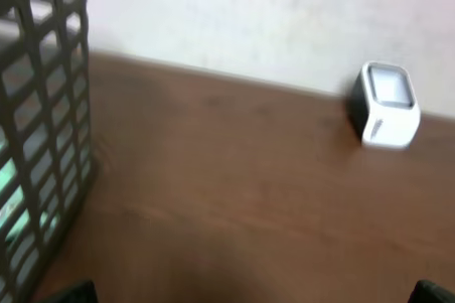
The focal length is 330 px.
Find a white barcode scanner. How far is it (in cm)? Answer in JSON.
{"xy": [384, 110], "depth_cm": 49.3}
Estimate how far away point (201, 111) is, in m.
0.509
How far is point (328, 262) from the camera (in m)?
0.353
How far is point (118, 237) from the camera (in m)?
0.326
